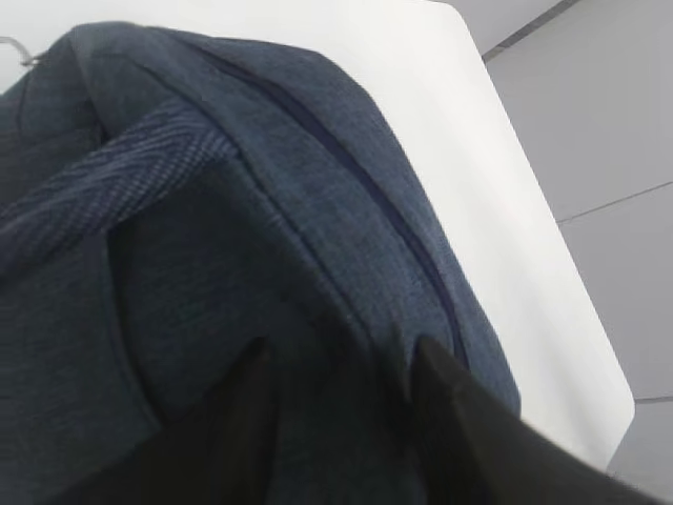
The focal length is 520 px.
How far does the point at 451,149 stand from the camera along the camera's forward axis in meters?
0.561

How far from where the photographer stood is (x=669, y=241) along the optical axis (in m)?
0.967

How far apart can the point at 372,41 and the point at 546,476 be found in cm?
51.4

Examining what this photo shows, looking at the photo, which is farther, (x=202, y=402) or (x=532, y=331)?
(x=532, y=331)

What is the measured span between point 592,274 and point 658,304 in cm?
12.8

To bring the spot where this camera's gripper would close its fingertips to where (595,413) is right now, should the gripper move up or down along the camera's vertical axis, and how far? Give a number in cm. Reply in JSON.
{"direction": "down", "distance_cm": 16.8}

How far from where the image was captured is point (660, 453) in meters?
1.124

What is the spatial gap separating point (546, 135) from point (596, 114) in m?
0.101

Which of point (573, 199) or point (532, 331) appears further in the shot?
point (573, 199)

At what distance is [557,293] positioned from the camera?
61.5 cm

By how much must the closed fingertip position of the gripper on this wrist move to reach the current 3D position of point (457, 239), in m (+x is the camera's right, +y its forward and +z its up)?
(0.118, 0.395, 0.028)

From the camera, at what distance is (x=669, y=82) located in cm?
88.1

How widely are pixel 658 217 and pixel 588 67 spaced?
0.305m

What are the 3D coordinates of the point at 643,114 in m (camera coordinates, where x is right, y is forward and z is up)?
(0.542, 0.924, 0.214)

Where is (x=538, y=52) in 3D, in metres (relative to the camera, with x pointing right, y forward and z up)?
(0.389, 1.005, 0.353)

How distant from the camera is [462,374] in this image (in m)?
0.098

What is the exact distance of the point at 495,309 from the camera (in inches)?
20.46

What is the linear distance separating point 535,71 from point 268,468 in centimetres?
106.5

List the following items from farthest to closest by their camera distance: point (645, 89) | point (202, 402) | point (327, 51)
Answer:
point (645, 89) → point (327, 51) → point (202, 402)

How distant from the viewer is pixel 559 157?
104.5 cm

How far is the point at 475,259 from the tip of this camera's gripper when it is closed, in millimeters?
427

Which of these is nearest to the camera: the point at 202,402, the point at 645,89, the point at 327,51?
the point at 202,402

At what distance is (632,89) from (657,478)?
0.844 meters

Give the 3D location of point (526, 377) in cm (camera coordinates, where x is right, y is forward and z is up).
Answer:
(18.7, 51.5, -14.1)

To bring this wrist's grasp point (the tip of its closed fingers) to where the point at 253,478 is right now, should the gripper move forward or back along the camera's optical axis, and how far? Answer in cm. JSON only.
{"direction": "back", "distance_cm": 2.8}

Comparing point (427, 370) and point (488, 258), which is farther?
point (488, 258)

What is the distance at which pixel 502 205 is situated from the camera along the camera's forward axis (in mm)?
594
